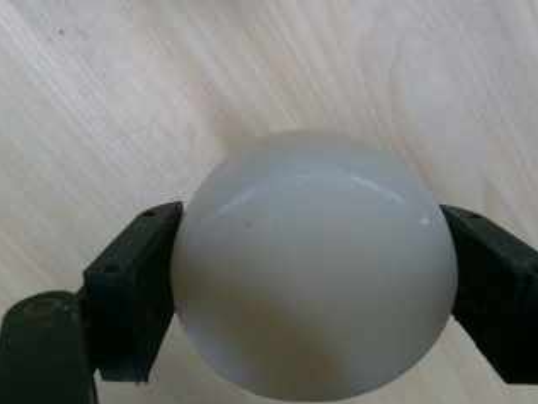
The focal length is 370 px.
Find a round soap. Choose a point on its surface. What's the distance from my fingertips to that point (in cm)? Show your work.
Where the fingertips would meet: pixel (304, 225), depth ≈ 11.2 cm
Round soap: pixel (314, 265), depth ≈ 7.5 cm
Forward = object depth - fingertip depth = 7.5 - 11.2 = -3.7 cm
Right of the fingertips ≈ -0.1 cm
Down from the fingertips ≈ 0.6 cm
Straight-line distance = √(forward² + right² + down²) = √((-3.7)² + (-0.1)² + 0.6²) = 3.7 cm
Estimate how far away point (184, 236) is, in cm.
8.0
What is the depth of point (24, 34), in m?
0.135
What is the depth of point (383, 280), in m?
0.077
